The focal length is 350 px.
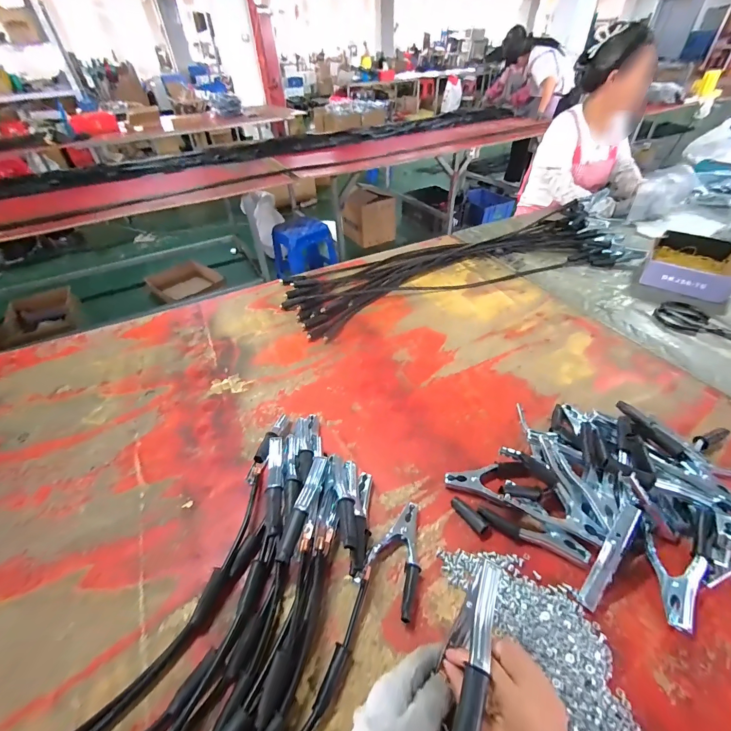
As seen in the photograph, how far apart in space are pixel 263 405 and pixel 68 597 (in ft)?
1.284

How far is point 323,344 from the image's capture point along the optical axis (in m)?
0.877

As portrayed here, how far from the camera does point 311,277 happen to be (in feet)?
3.622

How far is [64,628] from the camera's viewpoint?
0.475 meters

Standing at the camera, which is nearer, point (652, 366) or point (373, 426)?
point (373, 426)

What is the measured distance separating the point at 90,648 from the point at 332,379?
53.6cm

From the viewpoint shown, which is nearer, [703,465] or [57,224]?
[703,465]

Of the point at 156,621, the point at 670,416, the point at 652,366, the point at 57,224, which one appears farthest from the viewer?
the point at 57,224

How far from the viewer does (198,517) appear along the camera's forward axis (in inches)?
22.74

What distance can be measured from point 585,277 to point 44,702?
4.556ft

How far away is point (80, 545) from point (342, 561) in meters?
0.412

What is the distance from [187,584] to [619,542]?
0.575 meters

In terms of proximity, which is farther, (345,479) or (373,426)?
(373,426)

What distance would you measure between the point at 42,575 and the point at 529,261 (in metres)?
1.368

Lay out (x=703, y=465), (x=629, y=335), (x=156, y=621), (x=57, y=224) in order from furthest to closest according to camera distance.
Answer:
(x=57, y=224), (x=629, y=335), (x=703, y=465), (x=156, y=621)

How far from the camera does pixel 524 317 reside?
919mm

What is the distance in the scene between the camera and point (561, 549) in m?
0.498

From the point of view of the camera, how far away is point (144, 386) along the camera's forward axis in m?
0.814

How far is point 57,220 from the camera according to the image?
204.0cm

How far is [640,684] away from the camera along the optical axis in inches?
15.89

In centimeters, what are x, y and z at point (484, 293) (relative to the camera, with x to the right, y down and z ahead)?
(35.2, -21.7, 102.0)

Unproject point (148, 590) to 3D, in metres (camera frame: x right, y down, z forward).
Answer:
(-0.303, 0.312, 0.505)

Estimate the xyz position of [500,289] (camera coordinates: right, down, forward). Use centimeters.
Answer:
(40.4, -23.1, 102.8)
